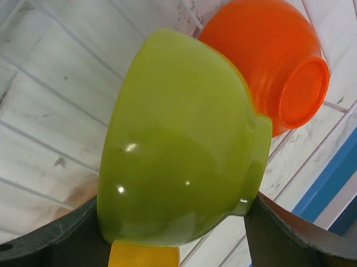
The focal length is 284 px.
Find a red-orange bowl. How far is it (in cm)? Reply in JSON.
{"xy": [264, 58], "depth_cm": 16.8}
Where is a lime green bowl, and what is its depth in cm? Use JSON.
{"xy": [177, 145], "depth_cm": 9.7}
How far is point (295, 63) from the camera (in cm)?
16.9
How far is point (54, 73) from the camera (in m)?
0.174
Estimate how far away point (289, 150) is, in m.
0.338
